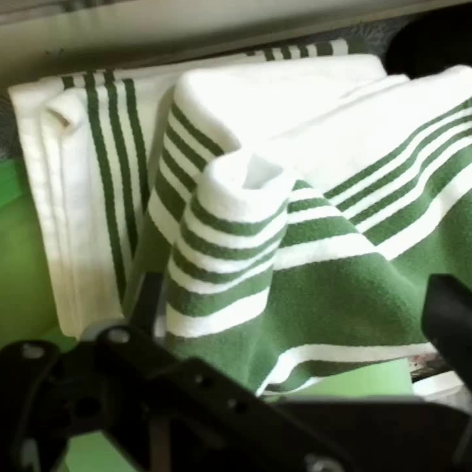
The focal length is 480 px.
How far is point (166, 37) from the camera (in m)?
0.271
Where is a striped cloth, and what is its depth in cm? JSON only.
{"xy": [307, 220], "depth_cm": 26.2}
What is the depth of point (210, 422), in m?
0.082
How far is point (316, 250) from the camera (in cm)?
26.4
